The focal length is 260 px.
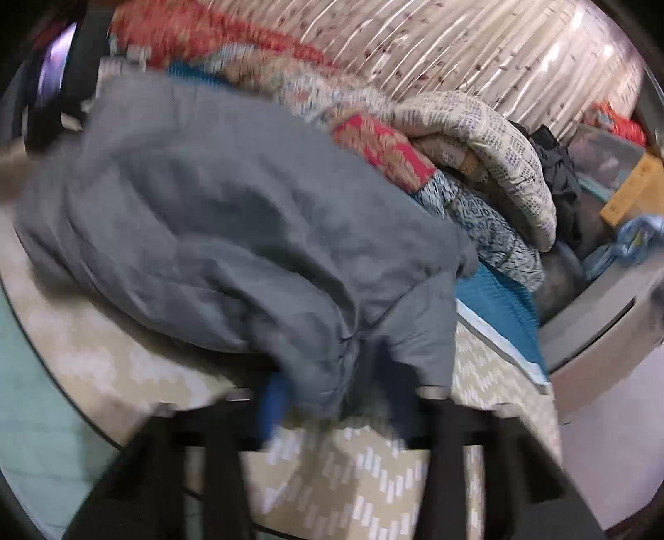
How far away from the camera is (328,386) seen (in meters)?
0.11

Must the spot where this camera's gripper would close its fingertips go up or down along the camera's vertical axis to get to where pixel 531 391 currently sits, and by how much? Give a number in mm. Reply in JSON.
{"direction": "down", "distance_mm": 149}

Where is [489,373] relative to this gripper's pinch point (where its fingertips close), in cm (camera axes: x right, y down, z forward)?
(20.0, 8.2, 14.0)

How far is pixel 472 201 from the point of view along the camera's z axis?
0.53 m

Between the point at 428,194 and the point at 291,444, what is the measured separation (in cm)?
50.9

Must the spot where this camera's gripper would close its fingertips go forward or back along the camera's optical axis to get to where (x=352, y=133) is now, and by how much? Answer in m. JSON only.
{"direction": "forward", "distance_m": 0.345}

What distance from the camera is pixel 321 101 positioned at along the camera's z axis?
1.518ft

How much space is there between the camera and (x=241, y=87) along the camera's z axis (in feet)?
1.52

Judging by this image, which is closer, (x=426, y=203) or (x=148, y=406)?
(x=148, y=406)

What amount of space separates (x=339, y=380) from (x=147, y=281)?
10.4 centimetres

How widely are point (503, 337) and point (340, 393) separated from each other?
0.39m

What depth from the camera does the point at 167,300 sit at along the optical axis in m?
0.10

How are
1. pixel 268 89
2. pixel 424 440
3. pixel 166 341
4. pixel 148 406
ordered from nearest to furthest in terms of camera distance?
pixel 424 440 → pixel 148 406 → pixel 166 341 → pixel 268 89

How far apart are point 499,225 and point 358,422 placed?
59.2cm

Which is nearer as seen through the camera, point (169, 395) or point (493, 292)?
point (169, 395)

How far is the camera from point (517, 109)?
0.70m

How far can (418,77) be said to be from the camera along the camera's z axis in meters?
0.76

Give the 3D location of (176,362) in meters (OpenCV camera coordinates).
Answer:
(-0.081, 0.043, 0.112)

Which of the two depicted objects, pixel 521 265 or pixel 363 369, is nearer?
pixel 363 369

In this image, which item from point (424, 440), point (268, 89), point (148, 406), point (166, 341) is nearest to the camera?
point (424, 440)

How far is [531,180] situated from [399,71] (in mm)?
721

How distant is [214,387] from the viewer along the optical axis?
11.5cm

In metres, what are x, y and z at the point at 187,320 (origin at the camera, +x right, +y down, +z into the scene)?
(-0.065, 0.018, 0.101)

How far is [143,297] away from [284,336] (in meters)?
0.07

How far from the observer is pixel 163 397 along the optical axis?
0.312 ft

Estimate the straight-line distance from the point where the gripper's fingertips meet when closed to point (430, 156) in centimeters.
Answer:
57.6

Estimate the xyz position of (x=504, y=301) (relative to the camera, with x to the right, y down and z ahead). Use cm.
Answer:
(37.7, 4.6, 46.8)
